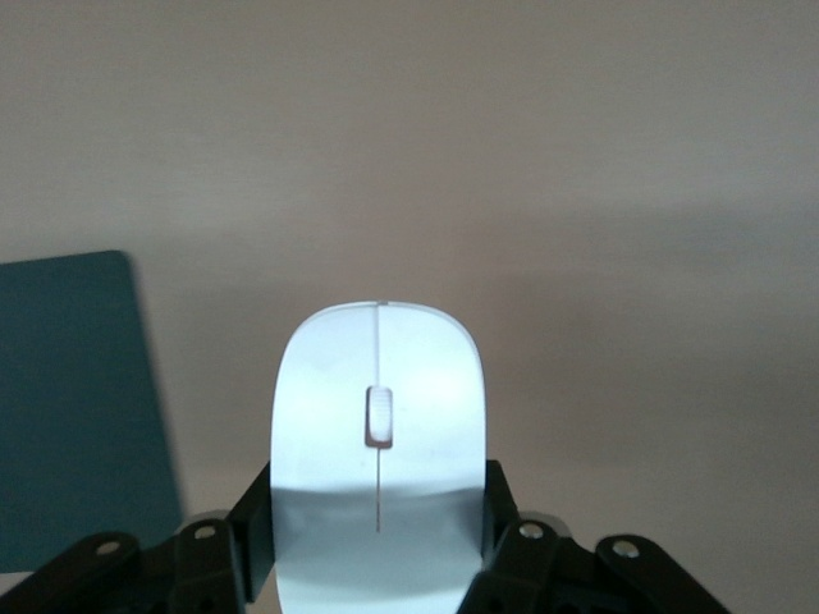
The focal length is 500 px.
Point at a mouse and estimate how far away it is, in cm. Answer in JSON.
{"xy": [379, 431], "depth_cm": 12.9}
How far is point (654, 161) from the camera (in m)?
0.271
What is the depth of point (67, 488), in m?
0.322
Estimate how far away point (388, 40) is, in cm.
26.7
